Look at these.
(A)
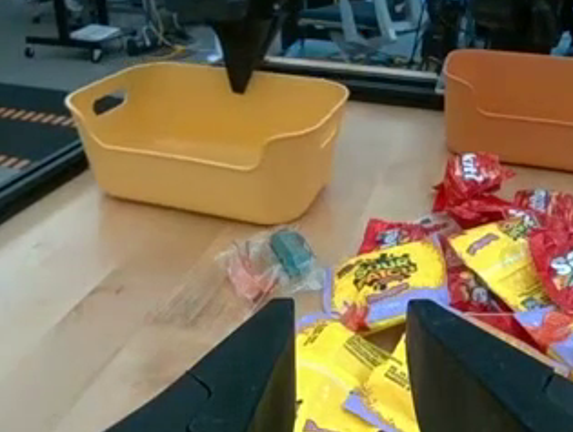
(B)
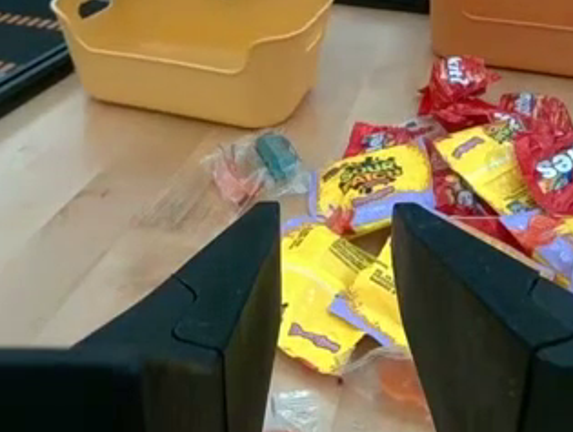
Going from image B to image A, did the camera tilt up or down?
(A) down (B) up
B
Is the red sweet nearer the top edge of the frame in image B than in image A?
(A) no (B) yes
B
